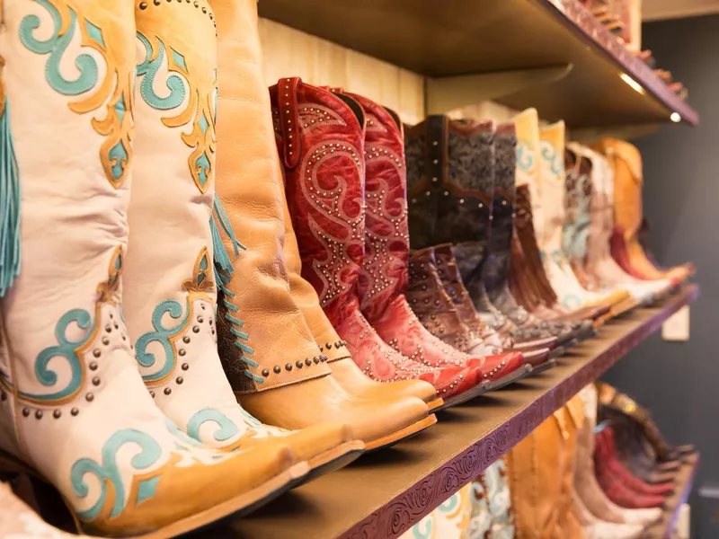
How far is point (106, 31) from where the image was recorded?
55 cm

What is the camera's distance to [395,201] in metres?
1.08

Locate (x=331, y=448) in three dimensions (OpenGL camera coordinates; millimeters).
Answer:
(-19, -122, -574)

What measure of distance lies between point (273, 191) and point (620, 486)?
1990 mm

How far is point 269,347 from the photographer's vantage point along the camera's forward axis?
73cm

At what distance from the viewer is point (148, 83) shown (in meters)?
0.63

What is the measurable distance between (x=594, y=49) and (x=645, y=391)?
7.56 feet

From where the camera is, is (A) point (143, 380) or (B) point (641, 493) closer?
(A) point (143, 380)

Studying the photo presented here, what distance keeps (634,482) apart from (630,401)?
1.27 ft

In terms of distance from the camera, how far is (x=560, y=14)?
136 cm

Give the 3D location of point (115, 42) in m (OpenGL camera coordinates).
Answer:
(-0.16, 0.15, -0.56)

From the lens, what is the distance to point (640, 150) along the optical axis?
3.54 m

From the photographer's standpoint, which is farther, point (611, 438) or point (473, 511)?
point (611, 438)

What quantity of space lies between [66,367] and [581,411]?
1.60m

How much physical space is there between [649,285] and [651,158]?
1.34m

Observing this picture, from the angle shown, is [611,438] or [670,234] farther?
[670,234]

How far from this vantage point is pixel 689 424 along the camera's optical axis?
354 centimetres

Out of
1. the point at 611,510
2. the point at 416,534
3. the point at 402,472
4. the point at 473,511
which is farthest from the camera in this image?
the point at 611,510

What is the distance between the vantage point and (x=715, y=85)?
3.41 metres

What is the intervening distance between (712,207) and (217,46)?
3.08 m

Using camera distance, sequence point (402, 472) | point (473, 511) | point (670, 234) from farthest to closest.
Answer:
1. point (670, 234)
2. point (473, 511)
3. point (402, 472)

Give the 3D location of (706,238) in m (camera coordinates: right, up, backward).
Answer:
(1.43, 0.13, -3.46)

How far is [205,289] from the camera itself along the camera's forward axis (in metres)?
0.66
